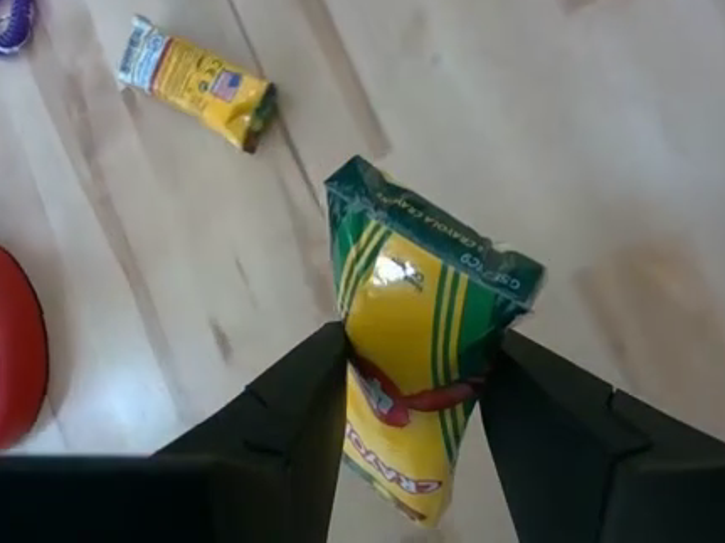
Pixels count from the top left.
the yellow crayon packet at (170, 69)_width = 1.2 inches
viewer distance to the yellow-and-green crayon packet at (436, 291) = 3.3 inches
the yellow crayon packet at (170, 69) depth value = 10.5 inches
